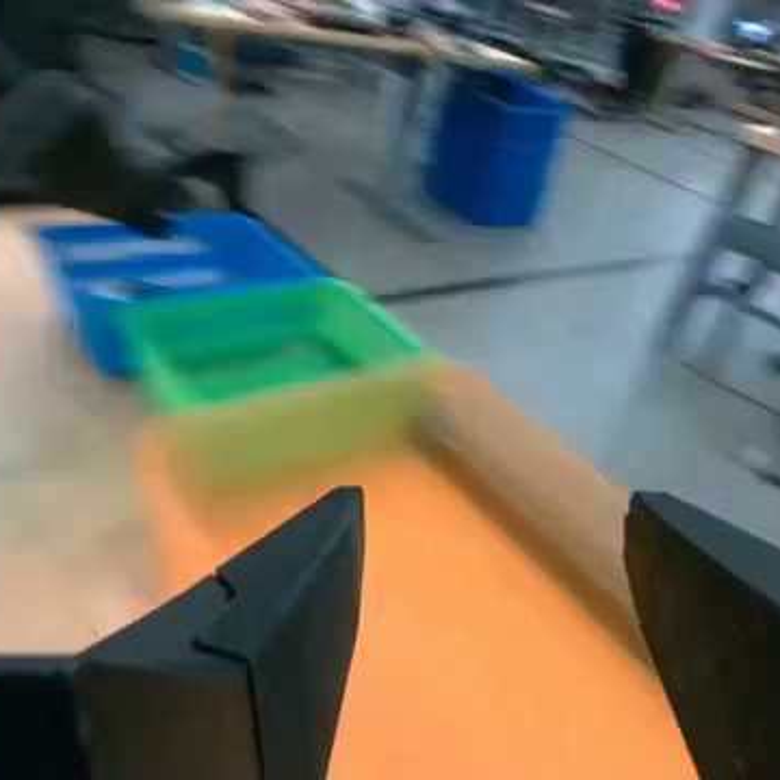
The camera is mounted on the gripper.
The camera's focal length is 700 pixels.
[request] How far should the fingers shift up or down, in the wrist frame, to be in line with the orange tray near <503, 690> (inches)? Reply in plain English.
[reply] Move 6.8 in down.
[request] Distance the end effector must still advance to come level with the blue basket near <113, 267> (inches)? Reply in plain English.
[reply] Around 15.1 in to go.
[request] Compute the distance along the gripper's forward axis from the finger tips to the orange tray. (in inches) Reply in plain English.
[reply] About 5.7 in along the axis.
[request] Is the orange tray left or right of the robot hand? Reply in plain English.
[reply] From what I can see, right.
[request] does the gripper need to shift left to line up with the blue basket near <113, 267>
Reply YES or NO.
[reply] YES.
